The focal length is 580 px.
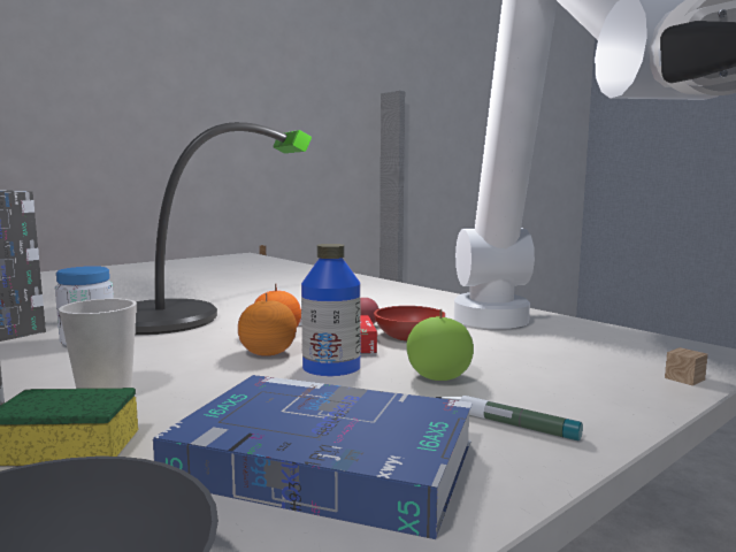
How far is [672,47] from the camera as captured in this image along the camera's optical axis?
1.211 feet

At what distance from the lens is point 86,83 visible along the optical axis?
2492 millimetres

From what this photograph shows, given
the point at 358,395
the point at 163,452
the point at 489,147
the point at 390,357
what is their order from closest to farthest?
the point at 163,452
the point at 358,395
the point at 390,357
the point at 489,147

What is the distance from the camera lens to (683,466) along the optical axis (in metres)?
2.142

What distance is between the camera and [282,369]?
63.9cm

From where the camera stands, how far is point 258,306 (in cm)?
67.1

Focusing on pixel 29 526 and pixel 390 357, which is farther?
pixel 390 357

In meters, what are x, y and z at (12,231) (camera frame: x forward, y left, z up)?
(0.741, 0.457, 0.057)

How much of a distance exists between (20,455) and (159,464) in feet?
0.536

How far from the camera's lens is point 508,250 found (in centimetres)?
79.9

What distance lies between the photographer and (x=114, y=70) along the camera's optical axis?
8.316 ft

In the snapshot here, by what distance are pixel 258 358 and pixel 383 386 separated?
17.3 centimetres

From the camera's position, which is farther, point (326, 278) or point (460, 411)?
point (326, 278)

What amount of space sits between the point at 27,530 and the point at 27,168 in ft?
8.305

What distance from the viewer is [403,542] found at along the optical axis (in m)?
0.338

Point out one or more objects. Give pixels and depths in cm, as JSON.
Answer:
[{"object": "cup", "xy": [100, 342], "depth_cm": 52.0}, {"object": "bottle", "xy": [331, 315], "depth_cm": 60.7}, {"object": "book", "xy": [327, 451], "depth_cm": 37.8}, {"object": "bowl", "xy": [403, 314], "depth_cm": 80.9}]

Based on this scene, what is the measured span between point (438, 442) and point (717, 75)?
0.310m

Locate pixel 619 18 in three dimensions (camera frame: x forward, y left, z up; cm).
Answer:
(50.4, -22.0, 22.5)
